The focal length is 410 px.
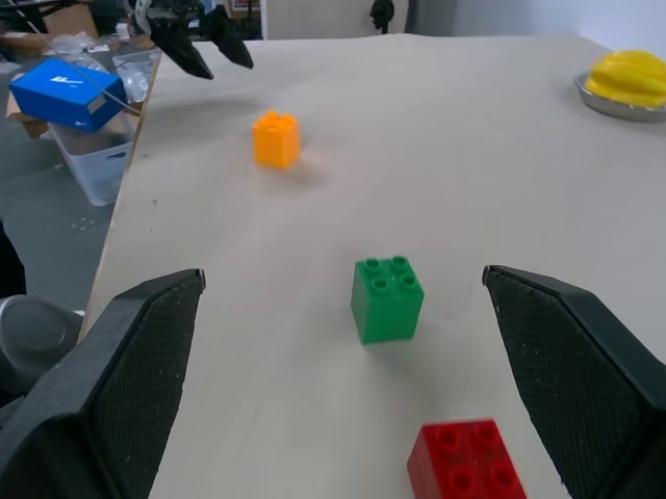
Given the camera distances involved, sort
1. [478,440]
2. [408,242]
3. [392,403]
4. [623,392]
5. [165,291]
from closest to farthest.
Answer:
[623,392]
[165,291]
[478,440]
[392,403]
[408,242]

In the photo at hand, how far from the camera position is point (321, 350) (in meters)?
0.228

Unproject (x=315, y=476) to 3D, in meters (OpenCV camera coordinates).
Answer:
(-0.005, 0.100, 0.178)

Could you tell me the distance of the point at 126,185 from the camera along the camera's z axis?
34.1 centimetres

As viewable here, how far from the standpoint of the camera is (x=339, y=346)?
0.230m

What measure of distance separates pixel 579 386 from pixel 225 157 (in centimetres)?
35.5

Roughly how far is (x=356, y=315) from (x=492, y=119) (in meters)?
0.347

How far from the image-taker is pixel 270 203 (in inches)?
12.90

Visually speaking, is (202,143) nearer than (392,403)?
No

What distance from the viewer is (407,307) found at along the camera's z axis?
0.709 feet

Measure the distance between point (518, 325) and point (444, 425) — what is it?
0.285 feet

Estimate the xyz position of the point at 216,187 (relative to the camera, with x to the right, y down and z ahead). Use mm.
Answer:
(-91, -49, 342)

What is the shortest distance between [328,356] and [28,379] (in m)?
0.293

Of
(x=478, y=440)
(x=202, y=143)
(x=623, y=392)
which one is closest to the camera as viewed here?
(x=623, y=392)

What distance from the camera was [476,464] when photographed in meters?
0.148

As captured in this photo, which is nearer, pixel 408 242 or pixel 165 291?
pixel 165 291

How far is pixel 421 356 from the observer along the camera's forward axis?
22.5 centimetres

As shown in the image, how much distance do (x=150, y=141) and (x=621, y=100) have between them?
53.6cm

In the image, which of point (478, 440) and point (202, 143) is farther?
point (202, 143)

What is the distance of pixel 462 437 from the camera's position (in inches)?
6.14

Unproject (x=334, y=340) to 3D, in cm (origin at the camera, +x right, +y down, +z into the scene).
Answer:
(0.4, 5.3, 23.2)

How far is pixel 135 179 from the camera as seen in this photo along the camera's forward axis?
349mm

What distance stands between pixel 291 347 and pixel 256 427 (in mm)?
47
